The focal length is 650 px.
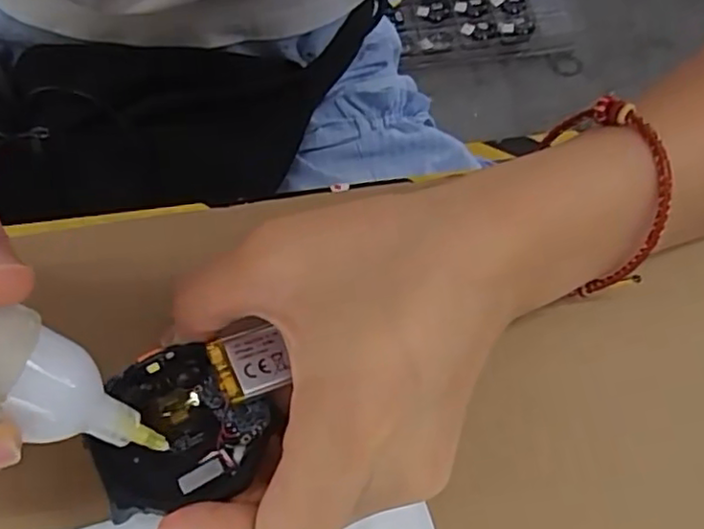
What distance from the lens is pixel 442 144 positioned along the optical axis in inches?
17.32

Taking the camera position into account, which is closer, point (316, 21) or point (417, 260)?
point (417, 260)

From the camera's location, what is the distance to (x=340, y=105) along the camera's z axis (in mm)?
449

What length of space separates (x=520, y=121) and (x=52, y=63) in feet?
2.862

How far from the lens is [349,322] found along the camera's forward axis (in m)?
0.163

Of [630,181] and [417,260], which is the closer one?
[417,260]

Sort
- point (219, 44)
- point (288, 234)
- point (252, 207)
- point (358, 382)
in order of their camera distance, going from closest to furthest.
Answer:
point (358, 382) < point (288, 234) < point (252, 207) < point (219, 44)

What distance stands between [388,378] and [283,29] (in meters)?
0.292

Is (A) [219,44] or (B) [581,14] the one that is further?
(B) [581,14]

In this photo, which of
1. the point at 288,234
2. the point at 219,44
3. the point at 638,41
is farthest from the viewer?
the point at 638,41

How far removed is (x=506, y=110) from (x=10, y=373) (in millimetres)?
1076

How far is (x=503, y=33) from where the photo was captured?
1138 mm

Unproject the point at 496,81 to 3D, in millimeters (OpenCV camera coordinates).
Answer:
(248, -315, 1138)

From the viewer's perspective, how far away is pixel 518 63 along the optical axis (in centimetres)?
115.0

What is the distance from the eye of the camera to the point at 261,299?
17.6 cm

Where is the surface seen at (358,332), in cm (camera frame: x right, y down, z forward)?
(0.2, 1.7, 16.0)

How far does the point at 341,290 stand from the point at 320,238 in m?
0.016

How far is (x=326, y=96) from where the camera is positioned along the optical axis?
44.7cm

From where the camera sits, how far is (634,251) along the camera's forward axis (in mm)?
200

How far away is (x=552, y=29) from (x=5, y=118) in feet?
3.306

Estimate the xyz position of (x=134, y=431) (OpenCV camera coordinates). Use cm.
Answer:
(-5.6, 4.3, 16.4)

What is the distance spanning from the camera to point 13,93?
365mm

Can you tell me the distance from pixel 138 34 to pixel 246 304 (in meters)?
0.257
